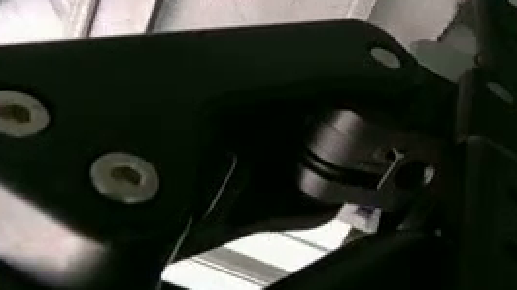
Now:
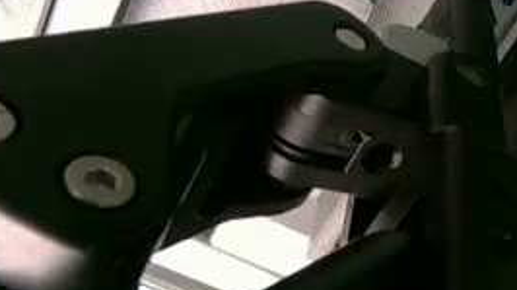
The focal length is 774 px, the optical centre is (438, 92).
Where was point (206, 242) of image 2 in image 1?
hidden
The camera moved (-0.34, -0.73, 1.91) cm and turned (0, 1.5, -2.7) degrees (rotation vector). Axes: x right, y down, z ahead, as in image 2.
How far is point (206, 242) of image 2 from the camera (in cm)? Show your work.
Same point in image 1: hidden, so can't triangulate
Estimated depth ≈ 21.7 cm
